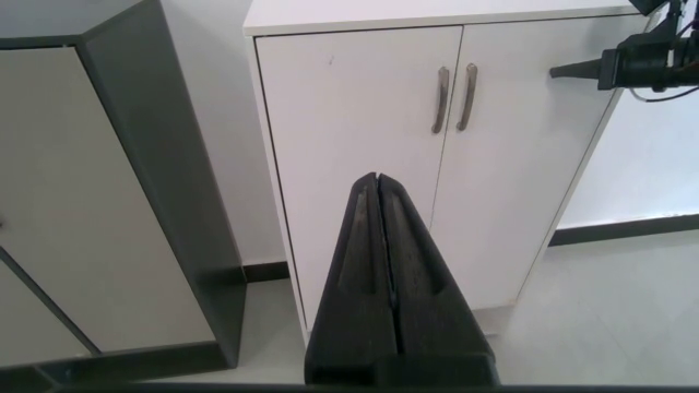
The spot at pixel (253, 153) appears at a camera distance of 77.5 cm.
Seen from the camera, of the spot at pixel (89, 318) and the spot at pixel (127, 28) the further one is the spot at pixel (89, 318).
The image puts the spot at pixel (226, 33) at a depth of 61.8 cm.
